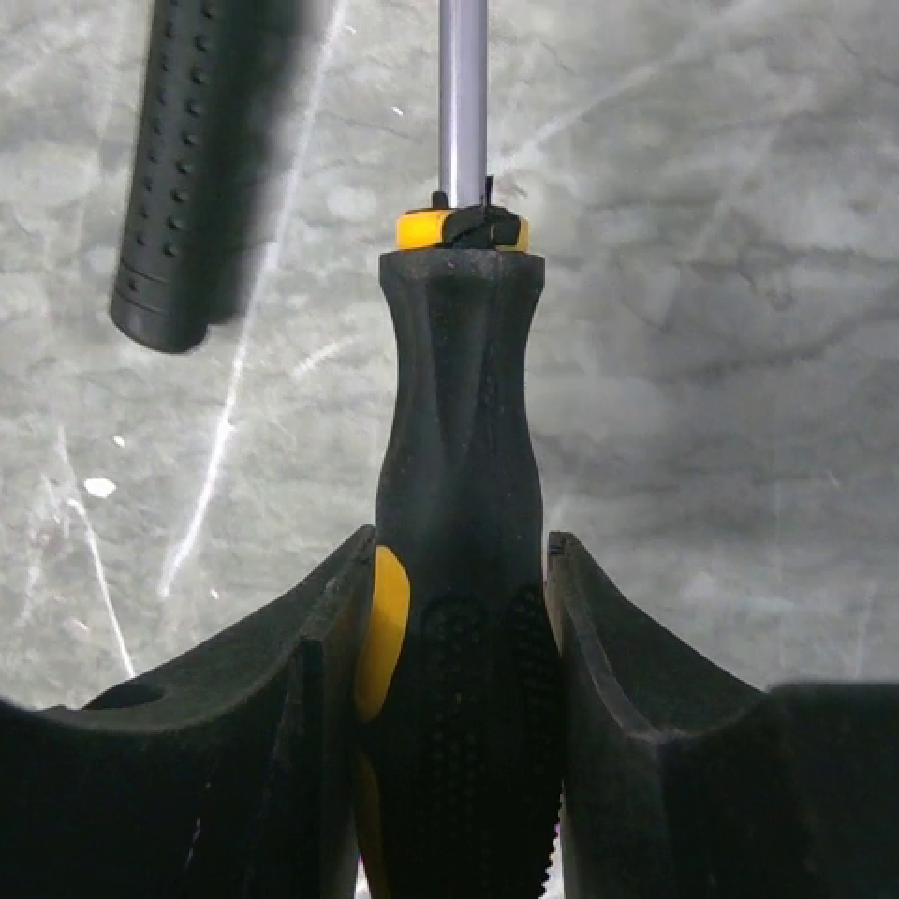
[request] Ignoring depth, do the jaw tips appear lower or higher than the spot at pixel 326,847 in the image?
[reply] Higher.
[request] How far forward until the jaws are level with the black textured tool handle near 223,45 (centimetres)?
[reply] 5.5 cm.
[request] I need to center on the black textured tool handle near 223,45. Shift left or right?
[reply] Left.
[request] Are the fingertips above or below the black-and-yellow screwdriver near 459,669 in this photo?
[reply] Above.
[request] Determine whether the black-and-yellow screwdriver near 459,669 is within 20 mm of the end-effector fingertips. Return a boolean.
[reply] False
